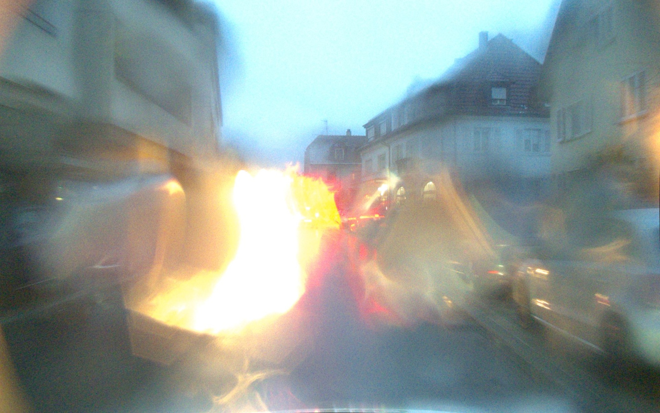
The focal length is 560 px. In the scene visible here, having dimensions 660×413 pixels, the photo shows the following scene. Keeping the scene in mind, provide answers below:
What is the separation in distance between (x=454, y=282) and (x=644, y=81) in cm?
1006

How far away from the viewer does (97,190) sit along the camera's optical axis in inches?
741

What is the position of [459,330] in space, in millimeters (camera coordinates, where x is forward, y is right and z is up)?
(7065, 1578, -1543)

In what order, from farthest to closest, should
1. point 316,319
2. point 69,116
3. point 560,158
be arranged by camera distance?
point 560,158 → point 69,116 → point 316,319

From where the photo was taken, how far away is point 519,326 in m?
7.04

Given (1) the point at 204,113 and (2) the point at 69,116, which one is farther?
(1) the point at 204,113

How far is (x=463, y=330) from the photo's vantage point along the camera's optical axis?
7.12 m

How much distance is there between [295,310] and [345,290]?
1915mm

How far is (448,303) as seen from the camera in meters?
9.00

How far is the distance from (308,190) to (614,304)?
6518 centimetres

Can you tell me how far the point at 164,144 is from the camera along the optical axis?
20722 millimetres

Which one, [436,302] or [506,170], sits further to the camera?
[506,170]

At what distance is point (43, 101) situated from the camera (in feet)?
39.8

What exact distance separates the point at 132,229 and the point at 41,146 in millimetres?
4504

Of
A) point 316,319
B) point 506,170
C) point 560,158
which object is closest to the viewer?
point 316,319

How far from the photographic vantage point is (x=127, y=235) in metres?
12.5

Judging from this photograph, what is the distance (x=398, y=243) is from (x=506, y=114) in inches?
841

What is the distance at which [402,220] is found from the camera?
19917 mm

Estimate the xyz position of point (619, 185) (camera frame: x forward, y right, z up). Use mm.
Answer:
(12354, 6316, 377)

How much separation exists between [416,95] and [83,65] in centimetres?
2950

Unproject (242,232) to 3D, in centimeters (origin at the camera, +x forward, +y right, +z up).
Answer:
(4233, -712, -215)

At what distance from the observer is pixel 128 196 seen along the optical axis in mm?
21944

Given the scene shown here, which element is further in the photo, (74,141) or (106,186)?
(106,186)
